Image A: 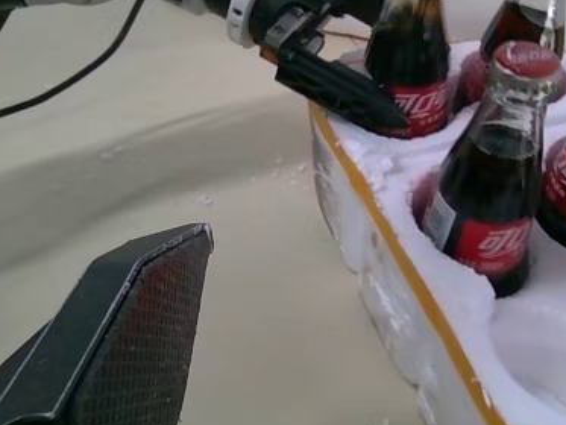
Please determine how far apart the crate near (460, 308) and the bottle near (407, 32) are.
Looks like 140 millimeters.

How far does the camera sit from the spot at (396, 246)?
Maybe 278 millimeters.

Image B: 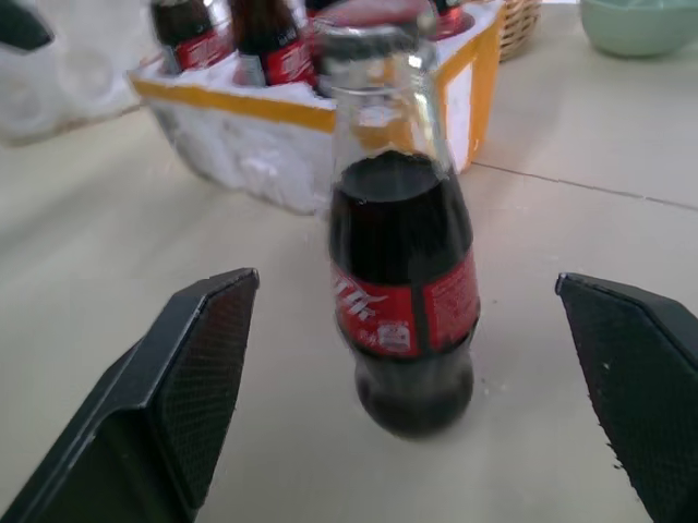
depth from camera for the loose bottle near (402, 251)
Estimated at 132 millimeters.

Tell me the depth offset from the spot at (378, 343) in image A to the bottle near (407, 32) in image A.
Estimated -52 millimeters.

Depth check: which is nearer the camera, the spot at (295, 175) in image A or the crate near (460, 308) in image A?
The closer one is the crate near (460, 308) in image A.

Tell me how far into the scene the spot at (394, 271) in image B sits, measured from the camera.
About 134 millimeters.

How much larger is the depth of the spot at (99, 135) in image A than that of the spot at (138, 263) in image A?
Looks like 394 millimeters.

